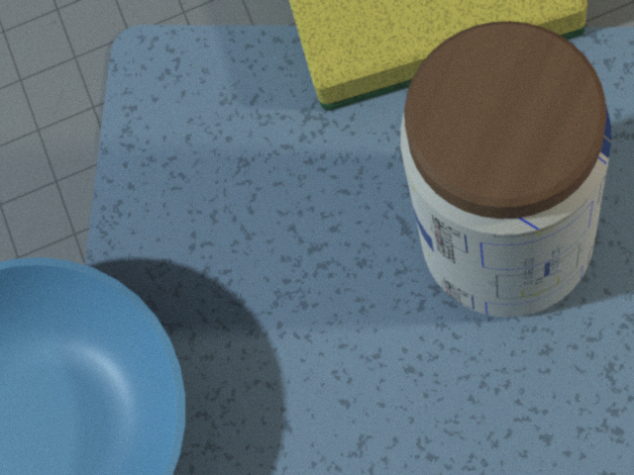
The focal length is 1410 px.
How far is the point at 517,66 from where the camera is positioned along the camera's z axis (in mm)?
420

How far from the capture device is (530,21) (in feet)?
1.757

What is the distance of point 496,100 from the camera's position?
0.417m

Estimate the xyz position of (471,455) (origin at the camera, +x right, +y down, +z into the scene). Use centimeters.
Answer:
(5.6, 8.0, 51.4)

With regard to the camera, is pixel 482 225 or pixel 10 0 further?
pixel 10 0

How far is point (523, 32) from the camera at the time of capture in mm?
423

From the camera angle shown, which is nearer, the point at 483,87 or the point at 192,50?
the point at 483,87

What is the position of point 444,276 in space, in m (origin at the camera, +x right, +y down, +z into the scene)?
(0.046, 0.014, 0.504)

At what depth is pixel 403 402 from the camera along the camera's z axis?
0.523 meters

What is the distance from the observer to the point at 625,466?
505 mm

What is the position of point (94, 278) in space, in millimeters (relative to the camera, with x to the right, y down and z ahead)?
(-82, 15, 521)

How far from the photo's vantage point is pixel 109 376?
1.762 ft

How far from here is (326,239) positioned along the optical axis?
546 millimetres

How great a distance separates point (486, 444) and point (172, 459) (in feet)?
0.374

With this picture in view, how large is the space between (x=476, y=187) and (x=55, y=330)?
8.00 inches

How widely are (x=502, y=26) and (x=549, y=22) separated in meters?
0.119

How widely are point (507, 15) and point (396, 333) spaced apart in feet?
0.422

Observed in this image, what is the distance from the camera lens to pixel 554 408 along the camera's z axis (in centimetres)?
51.5

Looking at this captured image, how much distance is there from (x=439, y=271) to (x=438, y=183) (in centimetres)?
9.6

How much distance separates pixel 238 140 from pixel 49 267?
0.305 ft
